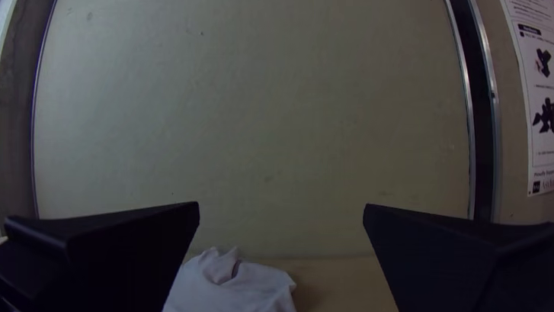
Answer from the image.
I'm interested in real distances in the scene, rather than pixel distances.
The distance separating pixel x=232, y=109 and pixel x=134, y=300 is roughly 56.1 cm.
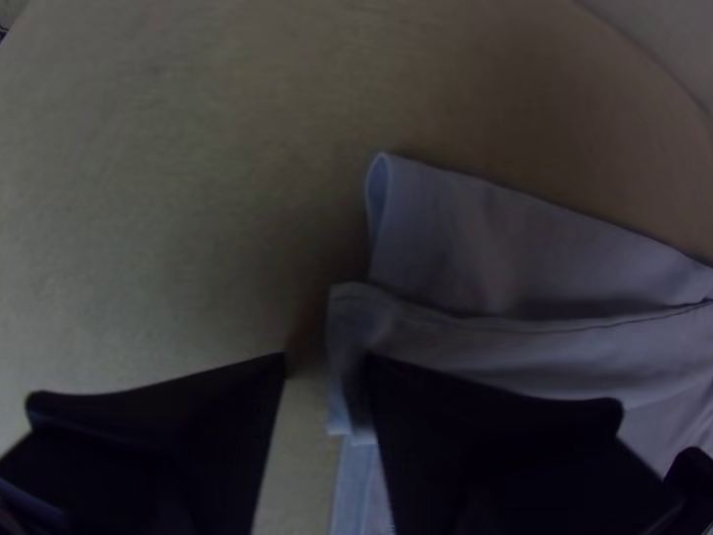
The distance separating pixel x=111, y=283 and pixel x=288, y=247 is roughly 7.1 cm.
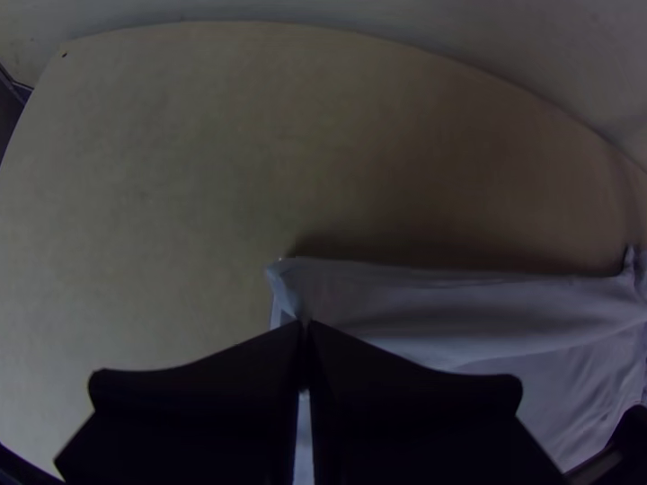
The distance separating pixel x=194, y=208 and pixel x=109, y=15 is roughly 27.5 cm.
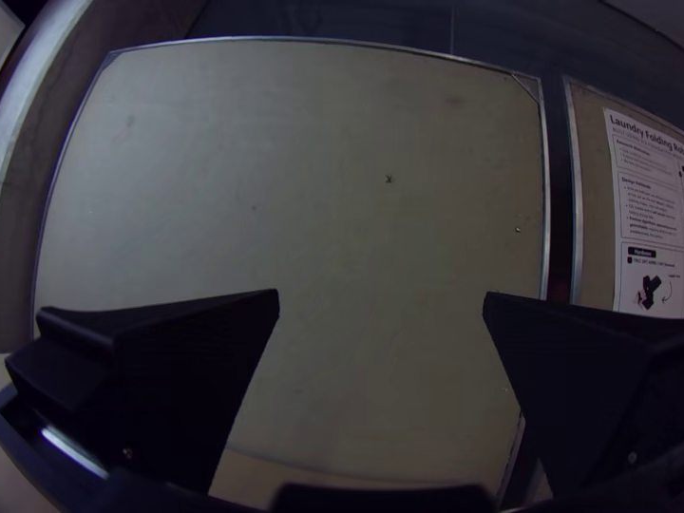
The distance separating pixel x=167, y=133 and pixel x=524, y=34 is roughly 189.4 cm.
